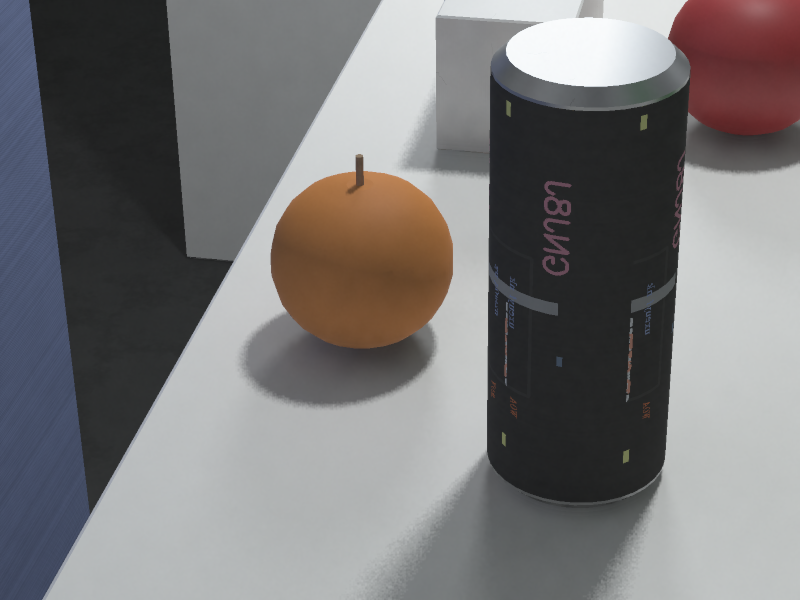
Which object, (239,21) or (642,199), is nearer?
(642,199)

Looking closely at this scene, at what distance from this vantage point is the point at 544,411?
0.557m

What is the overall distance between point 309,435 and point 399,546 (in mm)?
62

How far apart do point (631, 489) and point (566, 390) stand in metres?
0.042

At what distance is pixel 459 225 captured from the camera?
0.723 metres

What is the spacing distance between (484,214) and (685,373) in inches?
4.89

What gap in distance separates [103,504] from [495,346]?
0.408 feet

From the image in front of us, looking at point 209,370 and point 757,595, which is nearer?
point 757,595

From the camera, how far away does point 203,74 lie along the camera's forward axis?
2084 mm

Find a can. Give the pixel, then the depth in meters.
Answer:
[583, 256], 0.529 meters

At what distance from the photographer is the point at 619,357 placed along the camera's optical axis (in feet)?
1.793

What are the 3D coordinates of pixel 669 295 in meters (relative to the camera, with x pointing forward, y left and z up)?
(0.550, -0.075, 0.001)

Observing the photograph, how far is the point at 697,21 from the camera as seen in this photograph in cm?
75.6

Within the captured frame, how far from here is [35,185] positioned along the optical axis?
41.75 inches

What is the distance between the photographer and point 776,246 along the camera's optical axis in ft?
2.318

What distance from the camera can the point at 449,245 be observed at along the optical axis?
2.098ft

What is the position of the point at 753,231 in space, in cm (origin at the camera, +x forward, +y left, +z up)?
(71.6, -12.7, 2.5)

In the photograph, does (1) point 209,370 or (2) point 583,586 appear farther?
(1) point 209,370
